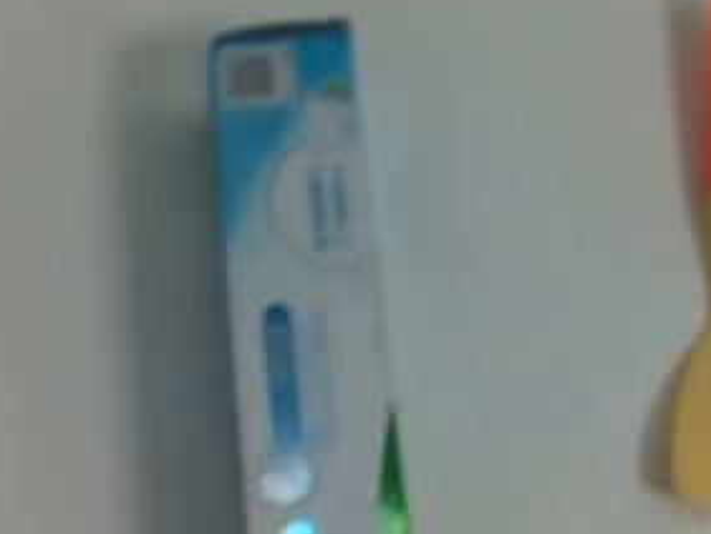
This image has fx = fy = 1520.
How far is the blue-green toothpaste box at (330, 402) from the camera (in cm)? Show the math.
True size ≈ 4.0 cm
Opposite edges: (238, 413), (388, 396)
Apparent size = sqrt((388 - 238)^2 + (413 - 396)^2) = 151 px
Distance = focal length * true size / apparent size = 1520 * 4.0 / 151 = 40.3 cm
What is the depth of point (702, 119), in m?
0.516
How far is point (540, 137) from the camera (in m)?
0.503
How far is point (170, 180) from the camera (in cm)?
47.6
